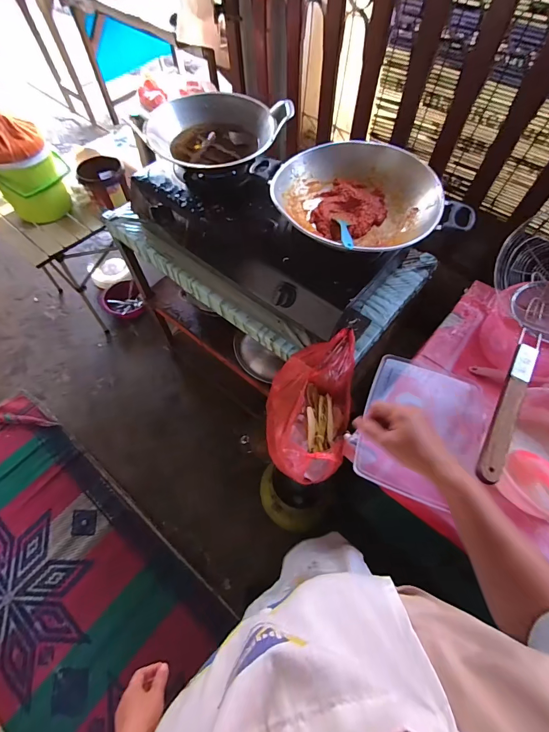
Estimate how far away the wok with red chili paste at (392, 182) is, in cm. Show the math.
Edges: (274, 206), (470, 206)
True size ≈ 42.9 cm
Size in pixels = 470 - 274 = 196 px
Focal length ≈ 330 px
Depth = focal length × true size / size in pixels = 330 × 42.9 / 196 = 72.2 cm
